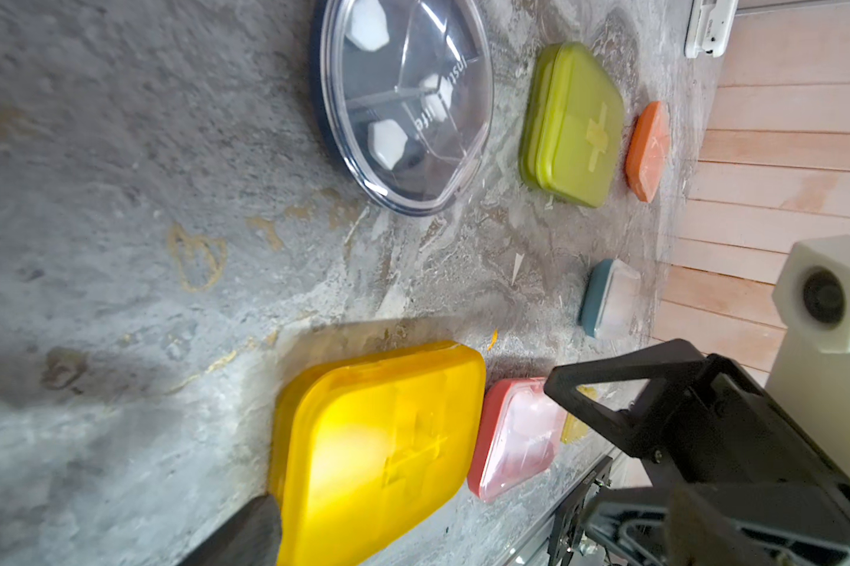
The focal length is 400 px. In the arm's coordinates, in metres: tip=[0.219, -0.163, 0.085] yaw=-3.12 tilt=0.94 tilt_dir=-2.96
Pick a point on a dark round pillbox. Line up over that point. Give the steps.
Dark round pillbox: at (406, 74)
Going straight down, the gripper lands at: (336, 420)
Gap right in the picture: about 0.043 m
Gap up in the picture: about 0.096 m
Picture right, in the arm's axes = (cos(yaw), sin(yaw)) = (cos(-3.12), sin(-3.12)) = (-1.000, -0.022)
Picture up, in the arm's axes = (-sin(yaw), cos(yaw)) = (0.022, -1.000)
Move = gap right * picture right + gap up * picture up = 0.043 * (-1.000, -0.022) + 0.096 * (0.022, -1.000) = (-0.041, -0.097) m
Goal = tip + move = (0.219, -0.163) + (-0.041, -0.097) = (0.178, -0.260) m
Distance to move = sqrt((-0.041)^2 + (-0.097)^2) = 0.105 m
Lined up to begin with (within 0.02 m)? 0.105 >= 0.02, so no
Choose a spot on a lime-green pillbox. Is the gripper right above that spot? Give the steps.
Lime-green pillbox: at (574, 126)
Going straight down, the gripper lands at: (336, 420)
Gap right in the picture: about 0.151 m
Gap up in the picture: about 0.082 m
Picture right, in the arm's axes = (cos(yaw), sin(yaw)) = (cos(-3.12), sin(-3.12)) = (-1.000, -0.022)
Picture up, in the arm's axes = (-sin(yaw), cos(yaw)) = (0.022, -1.000)
Move = gap right * picture right + gap up * picture up = 0.151 * (-1.000, -0.022) + 0.082 * (0.022, -1.000) = (-0.149, -0.085) m
Goal = tip + move = (0.219, -0.163) + (-0.149, -0.085) = (0.070, -0.248) m
Distance to move = sqrt((-0.149)^2 + (-0.085)^2) = 0.172 m
Lined up (within 0.02 m)? 0.172 >= 0.02, so no
